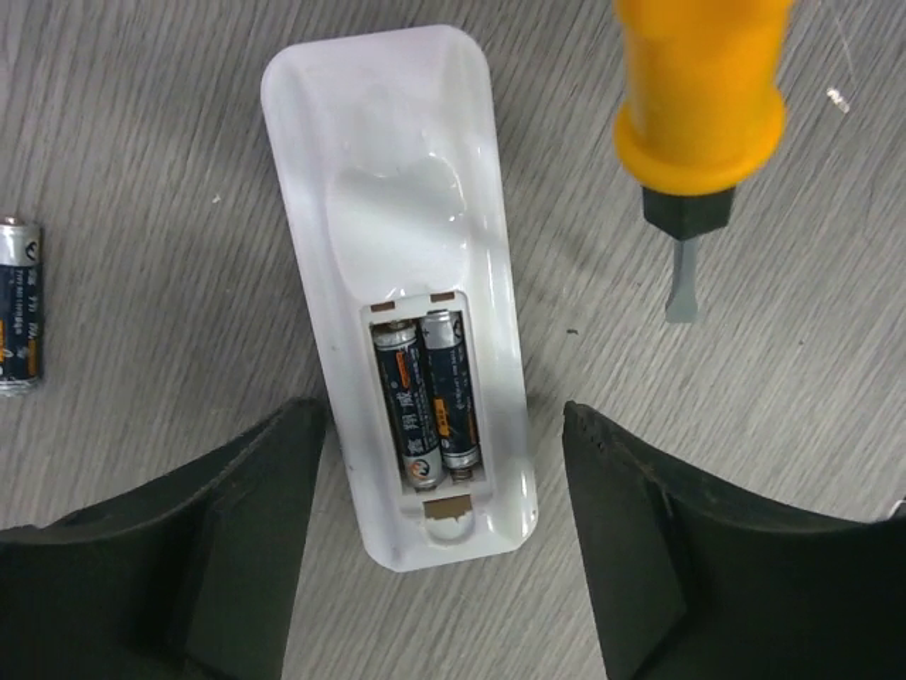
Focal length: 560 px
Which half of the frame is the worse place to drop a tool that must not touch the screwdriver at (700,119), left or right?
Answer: right
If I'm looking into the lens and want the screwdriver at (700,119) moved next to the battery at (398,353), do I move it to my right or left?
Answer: right
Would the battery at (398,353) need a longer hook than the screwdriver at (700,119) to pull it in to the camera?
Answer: yes
